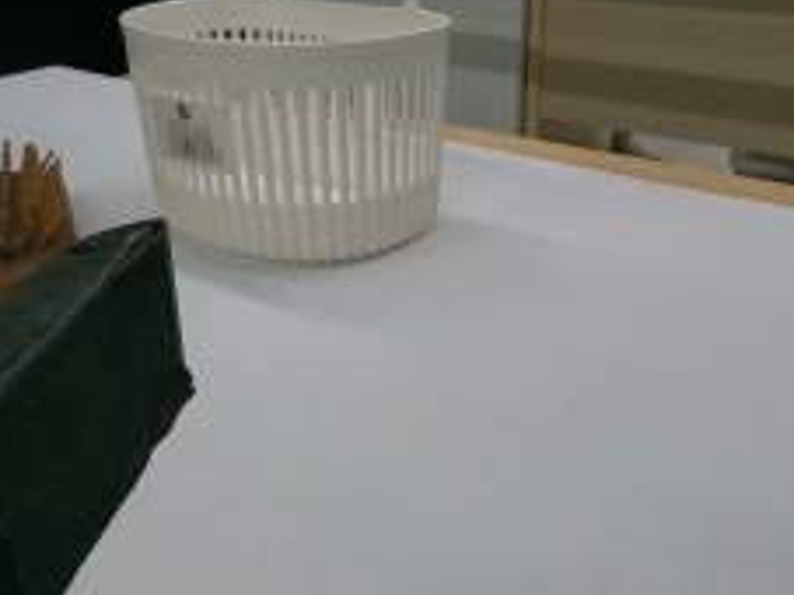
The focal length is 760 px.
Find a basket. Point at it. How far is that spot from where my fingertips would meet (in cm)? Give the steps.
Where the fingertips would meet: at (510, 246), depth ≈ 11.2 cm
Basket: at (288, 85), depth ≈ 30.5 cm
Ahead = object depth - fingertip depth = 30.5 - 11.2 = 19.3 cm
Right of the fingertips ≈ -7.3 cm
Down from the fingertips ≈ -5.3 cm
Total distance = √(ahead² + right² + down²) = √(19.3² + (-7.3)² + (-5.3)²) = 21.3 cm
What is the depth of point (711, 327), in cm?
29.8
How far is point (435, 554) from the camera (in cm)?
19.5
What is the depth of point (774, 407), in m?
0.252
